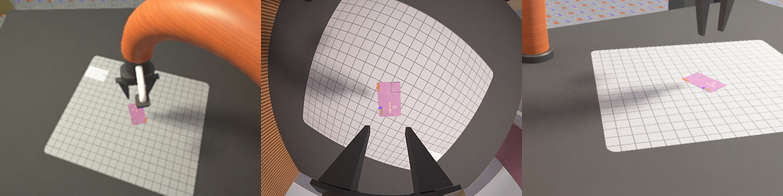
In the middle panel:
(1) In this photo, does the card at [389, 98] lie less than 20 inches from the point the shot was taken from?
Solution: Yes.
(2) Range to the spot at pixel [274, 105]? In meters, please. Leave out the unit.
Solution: 0.267
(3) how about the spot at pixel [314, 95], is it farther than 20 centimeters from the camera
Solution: Yes.
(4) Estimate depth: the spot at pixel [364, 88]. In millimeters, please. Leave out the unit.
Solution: 247
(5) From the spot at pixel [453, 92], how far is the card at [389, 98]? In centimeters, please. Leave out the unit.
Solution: 17.0
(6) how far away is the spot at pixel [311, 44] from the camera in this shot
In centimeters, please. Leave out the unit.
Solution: 21.1
